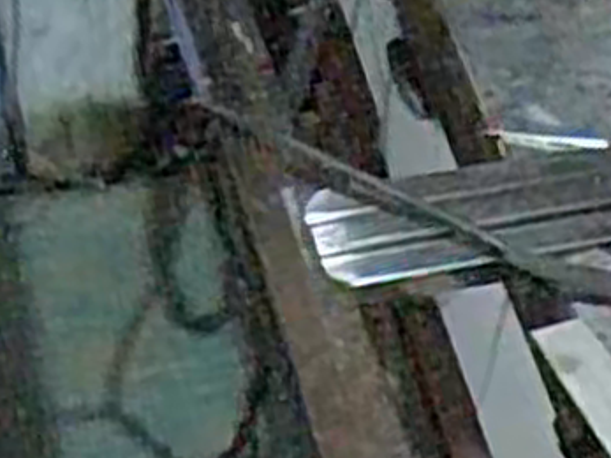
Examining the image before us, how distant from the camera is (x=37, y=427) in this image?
1.759 meters

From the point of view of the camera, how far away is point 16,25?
182.1 centimetres

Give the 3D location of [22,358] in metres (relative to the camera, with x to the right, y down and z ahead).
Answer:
(-0.351, 0.161, 1.787)

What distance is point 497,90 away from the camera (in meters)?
1.028

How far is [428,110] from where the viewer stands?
4.043ft

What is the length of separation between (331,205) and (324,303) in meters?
0.528

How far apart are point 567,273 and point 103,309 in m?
1.041

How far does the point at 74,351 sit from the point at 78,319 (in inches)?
1.76

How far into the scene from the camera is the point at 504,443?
1.192 m

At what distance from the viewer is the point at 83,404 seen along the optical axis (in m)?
1.752

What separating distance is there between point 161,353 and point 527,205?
933 millimetres

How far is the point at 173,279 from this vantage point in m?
1.821

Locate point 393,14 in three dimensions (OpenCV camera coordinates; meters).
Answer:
(0.081, -0.198, 1.284)

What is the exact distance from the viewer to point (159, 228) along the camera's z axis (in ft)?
6.148

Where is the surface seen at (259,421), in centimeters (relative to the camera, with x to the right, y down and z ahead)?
(-4.9, 21.0, 153.6)

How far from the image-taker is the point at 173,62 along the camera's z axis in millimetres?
1809
